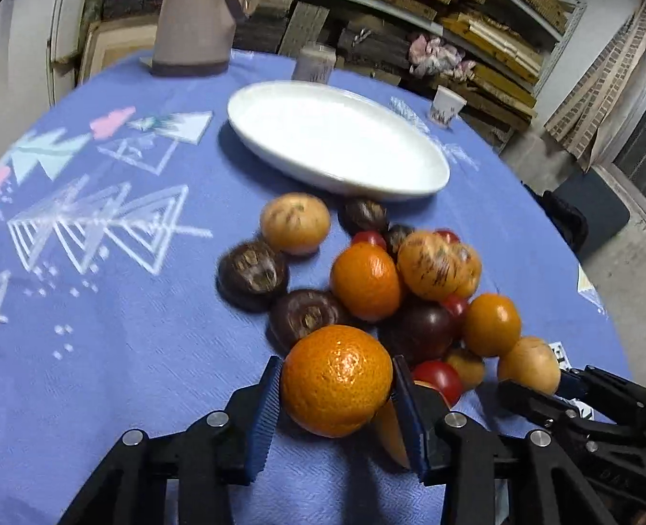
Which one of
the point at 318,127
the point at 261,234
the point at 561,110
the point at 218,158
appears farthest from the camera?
the point at 561,110

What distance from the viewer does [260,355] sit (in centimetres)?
14.7

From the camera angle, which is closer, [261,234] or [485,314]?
[485,314]

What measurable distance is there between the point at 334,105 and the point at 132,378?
40.5cm

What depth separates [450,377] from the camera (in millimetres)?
137

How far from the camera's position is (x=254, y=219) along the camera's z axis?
0.213 metres

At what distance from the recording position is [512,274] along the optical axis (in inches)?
10.89

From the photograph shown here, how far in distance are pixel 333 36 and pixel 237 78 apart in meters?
1.214

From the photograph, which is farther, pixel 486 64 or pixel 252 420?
pixel 486 64

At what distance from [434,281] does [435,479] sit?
0.328ft

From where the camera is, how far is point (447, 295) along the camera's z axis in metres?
0.146

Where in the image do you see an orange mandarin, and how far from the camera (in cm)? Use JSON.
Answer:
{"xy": [336, 380], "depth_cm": 9.4}

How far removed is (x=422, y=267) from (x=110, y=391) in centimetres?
17.1

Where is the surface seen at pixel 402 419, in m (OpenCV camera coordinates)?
(0.027, 0.053, 0.088)

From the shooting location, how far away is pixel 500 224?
34.6cm

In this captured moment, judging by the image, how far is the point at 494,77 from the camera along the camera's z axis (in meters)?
1.193

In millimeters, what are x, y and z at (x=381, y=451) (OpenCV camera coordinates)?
(29, 95, 125)

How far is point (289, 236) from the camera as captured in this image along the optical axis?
17.8cm
